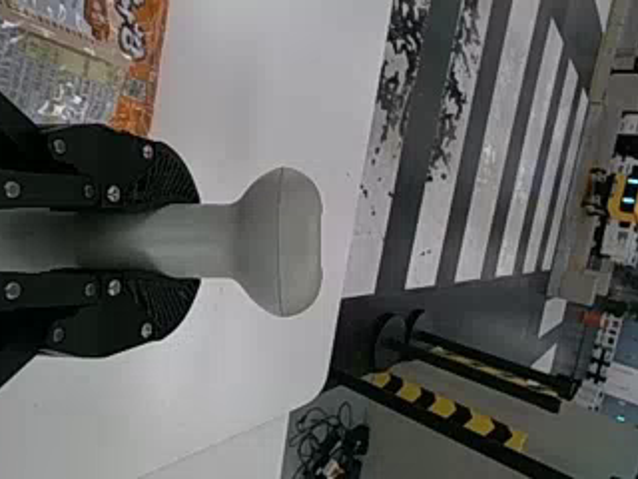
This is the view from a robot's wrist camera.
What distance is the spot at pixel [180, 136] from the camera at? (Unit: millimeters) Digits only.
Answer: 373
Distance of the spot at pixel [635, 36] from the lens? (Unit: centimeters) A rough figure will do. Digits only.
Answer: 591
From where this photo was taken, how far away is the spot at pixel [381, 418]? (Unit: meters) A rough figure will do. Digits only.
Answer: 2.31
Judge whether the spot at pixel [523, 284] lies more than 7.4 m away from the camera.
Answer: Nope
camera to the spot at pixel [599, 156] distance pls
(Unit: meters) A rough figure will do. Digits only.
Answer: 6.39
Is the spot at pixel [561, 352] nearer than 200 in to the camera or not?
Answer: Nope
